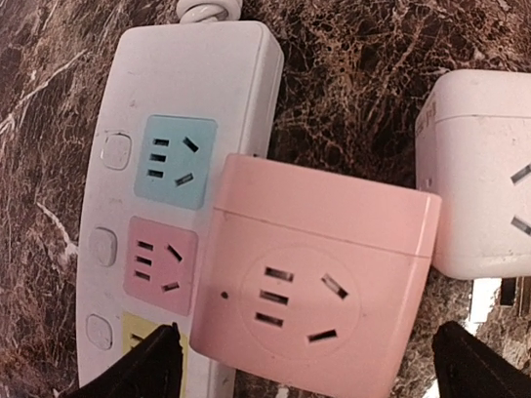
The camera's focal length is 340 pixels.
Horizontally in the image, is the white plug located at column 510, row 145 on the left or the right of the white power strip located at column 191, row 92?
Right.
which direction in depth does the white power strip located at column 191, row 92 travel to get to the white plug located at column 510, row 145: farther from the camera or closer to it?
Closer.
If the gripper has to get closer to the white plug located at column 510, row 145, which way should it move vertically in the image, down or up?
Up.
